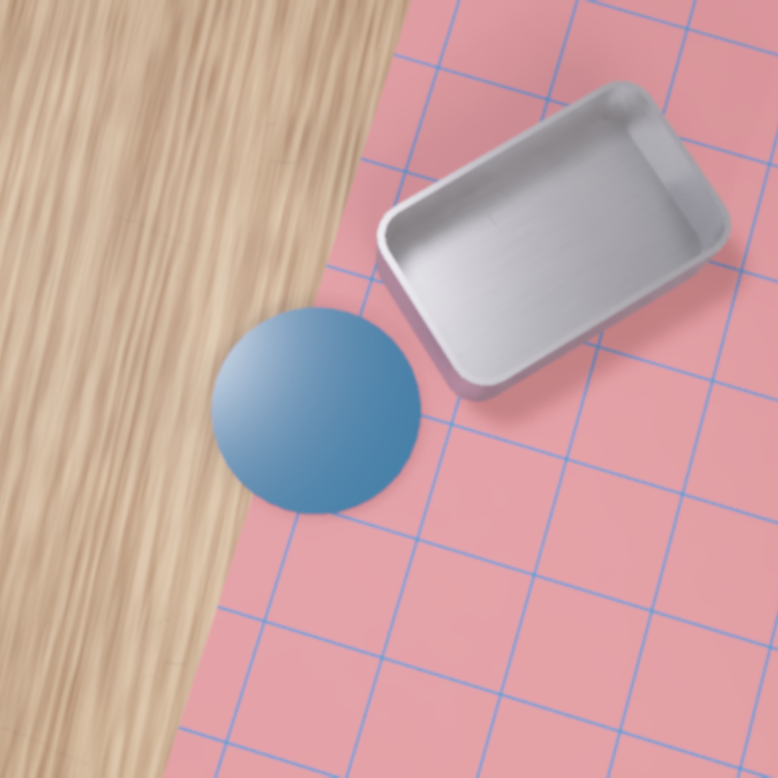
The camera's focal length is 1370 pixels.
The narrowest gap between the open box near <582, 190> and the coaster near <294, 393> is 0.9 centimetres.
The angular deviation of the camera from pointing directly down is 10°.
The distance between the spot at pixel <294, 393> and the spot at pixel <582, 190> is 16.4 centimetres.
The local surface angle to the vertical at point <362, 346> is 90°.
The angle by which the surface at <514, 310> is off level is 0°.
